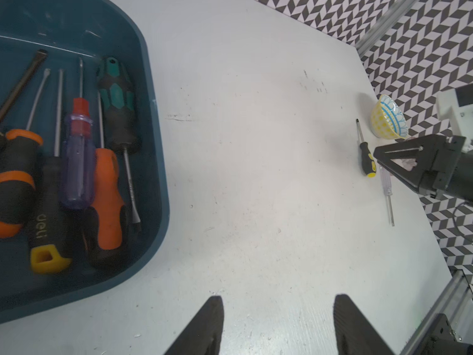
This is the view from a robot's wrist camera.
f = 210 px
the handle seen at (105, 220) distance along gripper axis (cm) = 7.9
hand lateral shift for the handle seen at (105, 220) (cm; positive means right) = -13.5
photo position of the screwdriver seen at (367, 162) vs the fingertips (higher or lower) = higher
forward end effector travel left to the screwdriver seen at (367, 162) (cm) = 37.2
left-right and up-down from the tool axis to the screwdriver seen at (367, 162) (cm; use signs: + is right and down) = [22.8, 8.9]
